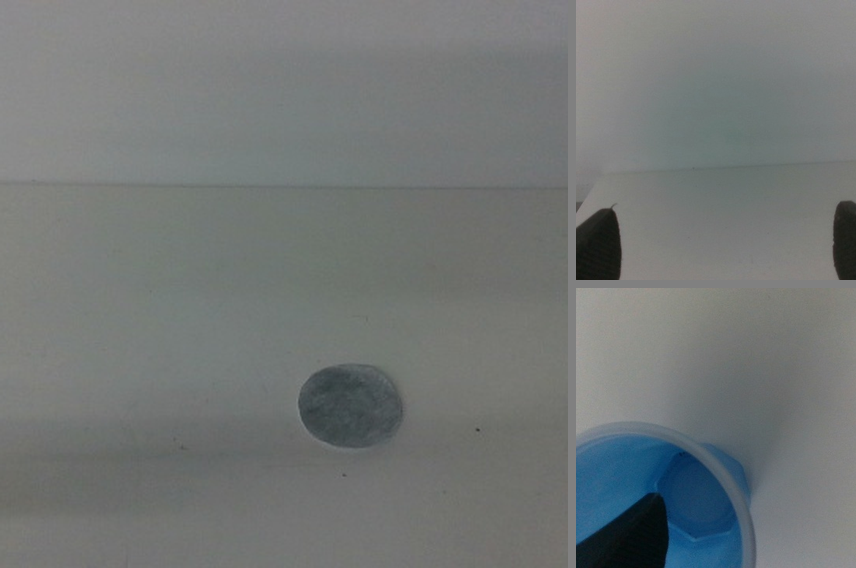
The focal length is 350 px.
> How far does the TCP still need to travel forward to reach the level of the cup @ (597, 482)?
0.8 cm
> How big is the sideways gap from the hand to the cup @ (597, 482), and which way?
6.0 cm to the left
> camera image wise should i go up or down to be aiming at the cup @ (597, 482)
Up
